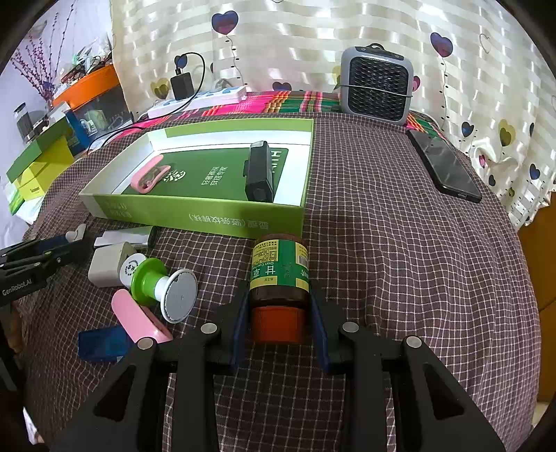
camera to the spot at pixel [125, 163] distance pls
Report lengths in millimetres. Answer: 221 millimetres.
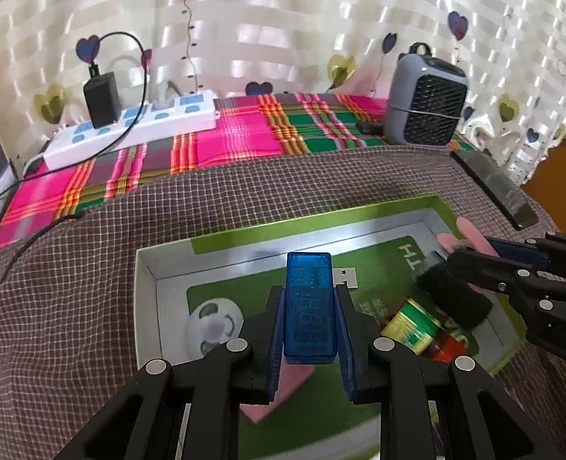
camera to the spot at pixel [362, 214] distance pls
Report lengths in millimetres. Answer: 190 millimetres.
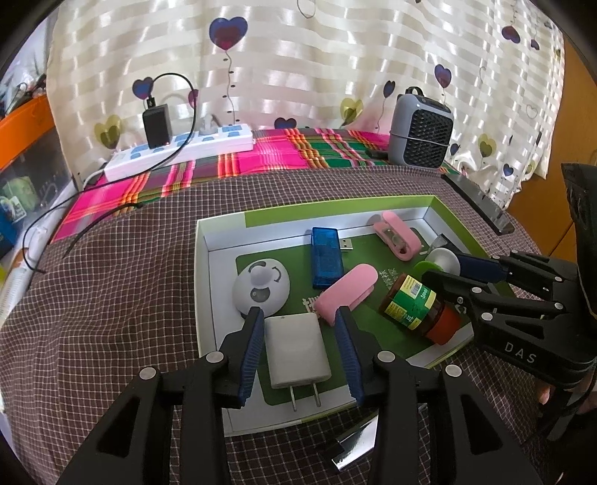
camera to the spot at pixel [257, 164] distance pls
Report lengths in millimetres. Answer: 298 millimetres.
